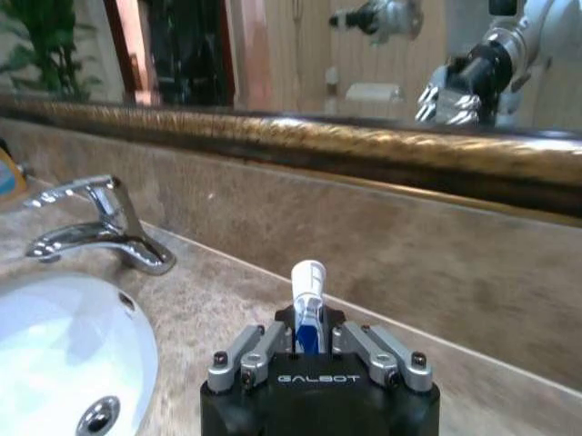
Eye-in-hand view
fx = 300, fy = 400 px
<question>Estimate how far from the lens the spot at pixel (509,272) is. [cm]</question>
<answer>26.8cm, roughly.</answer>
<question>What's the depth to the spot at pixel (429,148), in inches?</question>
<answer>About 10.1in.</answer>
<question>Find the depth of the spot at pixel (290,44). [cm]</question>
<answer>The camera is 174.5cm from the spot at pixel (290,44).</answer>
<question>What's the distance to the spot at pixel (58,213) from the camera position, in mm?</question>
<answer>The spot at pixel (58,213) sits about 616mm away.</answer>
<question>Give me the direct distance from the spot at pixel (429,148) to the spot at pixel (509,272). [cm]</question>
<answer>That's roughly 11.4cm.</answer>
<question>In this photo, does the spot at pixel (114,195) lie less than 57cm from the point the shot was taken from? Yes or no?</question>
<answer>Yes.</answer>
